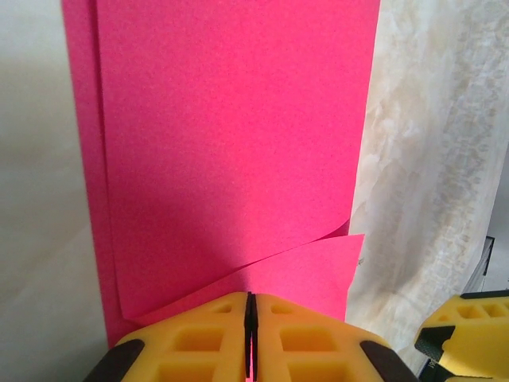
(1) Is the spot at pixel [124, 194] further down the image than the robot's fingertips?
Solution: no
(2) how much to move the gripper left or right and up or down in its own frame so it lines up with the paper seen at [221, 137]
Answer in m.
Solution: left 0.008 m / up 0.051 m
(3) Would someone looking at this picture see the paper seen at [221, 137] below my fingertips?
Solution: no
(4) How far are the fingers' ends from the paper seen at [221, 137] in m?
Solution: 0.052 m
